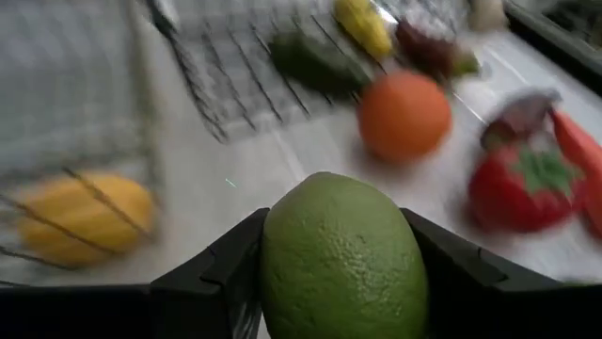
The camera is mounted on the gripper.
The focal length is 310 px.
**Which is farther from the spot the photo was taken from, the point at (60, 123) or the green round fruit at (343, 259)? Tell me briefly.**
The farther one is the point at (60, 123).

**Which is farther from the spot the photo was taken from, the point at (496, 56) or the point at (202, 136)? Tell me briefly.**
The farther one is the point at (496, 56).

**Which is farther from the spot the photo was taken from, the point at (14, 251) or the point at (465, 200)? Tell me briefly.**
The farther one is the point at (465, 200).

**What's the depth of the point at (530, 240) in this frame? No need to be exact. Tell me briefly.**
The depth is 10 inches.

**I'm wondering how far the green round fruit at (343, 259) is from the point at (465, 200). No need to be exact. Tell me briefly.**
~9 inches

